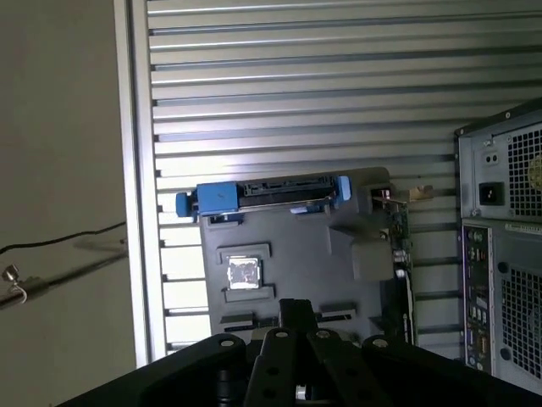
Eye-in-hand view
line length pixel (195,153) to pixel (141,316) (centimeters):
20
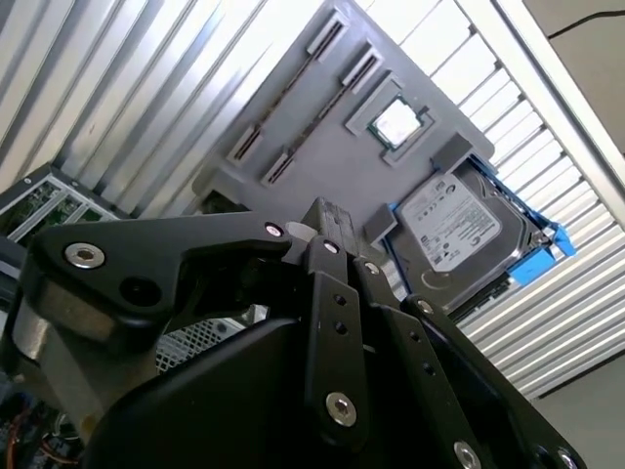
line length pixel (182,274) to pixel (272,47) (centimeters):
28
